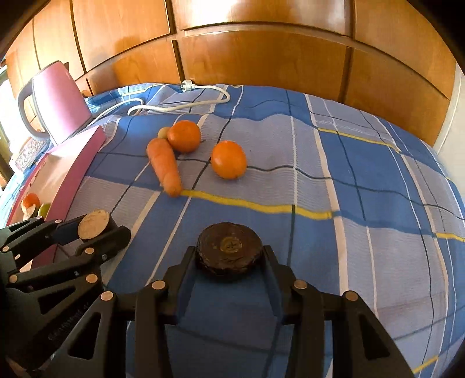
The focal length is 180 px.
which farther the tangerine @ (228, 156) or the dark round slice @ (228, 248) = the tangerine
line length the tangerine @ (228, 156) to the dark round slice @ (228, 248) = 8.6 cm
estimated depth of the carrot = 17.6 cm
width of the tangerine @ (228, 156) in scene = 3.2 cm
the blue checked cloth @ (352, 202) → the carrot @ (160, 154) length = 20.2 cm
